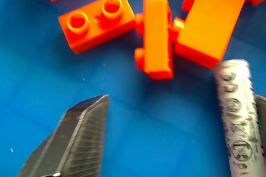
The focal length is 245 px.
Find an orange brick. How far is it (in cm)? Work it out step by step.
Position in the image: (210, 24)
Edge pixels: (188, 14), (232, 33)
Span in pixels = √((232 - 188)² + (33 - 14)²) = 48 px
Actual span ≈ 2.0 cm
Distance = focal length × actual span / span in pixels = 245 × 2.0 / 48 = 10.2 cm
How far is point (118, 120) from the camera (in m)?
0.111
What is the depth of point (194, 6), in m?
0.103
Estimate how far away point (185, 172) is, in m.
0.106
